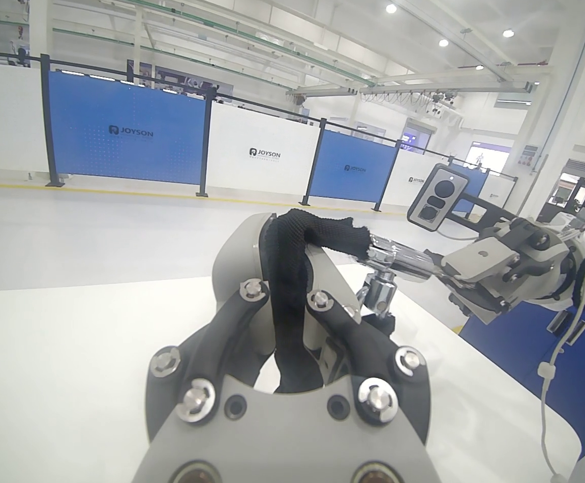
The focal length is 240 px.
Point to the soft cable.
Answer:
[331, 232]

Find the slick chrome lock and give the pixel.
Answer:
(402, 260)

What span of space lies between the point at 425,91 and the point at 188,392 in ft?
23.664

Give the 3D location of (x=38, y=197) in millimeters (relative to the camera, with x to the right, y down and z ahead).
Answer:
(-2368, -406, 2105)

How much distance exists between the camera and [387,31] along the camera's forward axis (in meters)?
4.544

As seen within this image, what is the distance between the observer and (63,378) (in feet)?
0.951

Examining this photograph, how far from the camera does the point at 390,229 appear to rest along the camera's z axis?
11.148 feet

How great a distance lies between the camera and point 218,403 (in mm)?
61

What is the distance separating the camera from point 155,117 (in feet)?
8.168

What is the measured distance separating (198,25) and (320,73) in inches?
107.26

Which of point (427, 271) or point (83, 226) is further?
point (83, 226)

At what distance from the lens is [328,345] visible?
8.7 centimetres

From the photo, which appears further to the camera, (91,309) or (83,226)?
(83,226)

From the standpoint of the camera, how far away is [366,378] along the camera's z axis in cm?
6.6

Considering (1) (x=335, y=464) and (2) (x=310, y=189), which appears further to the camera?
(2) (x=310, y=189)

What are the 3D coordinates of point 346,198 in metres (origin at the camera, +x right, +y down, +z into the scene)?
(0.840, -0.666, 3.805)

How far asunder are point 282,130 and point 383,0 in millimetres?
3193

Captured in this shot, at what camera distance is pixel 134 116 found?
241.6cm

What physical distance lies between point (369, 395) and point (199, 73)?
21.074 ft
